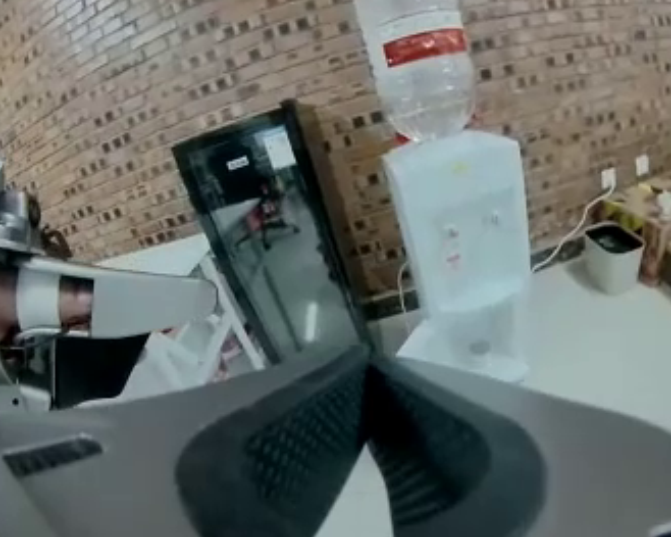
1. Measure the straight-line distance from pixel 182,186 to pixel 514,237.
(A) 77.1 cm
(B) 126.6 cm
(B)
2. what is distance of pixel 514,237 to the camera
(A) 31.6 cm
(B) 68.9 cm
(B)
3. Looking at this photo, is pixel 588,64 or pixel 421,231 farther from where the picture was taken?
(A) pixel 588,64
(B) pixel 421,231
(A)
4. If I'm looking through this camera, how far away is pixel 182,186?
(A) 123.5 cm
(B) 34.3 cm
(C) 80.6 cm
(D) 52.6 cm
(A)
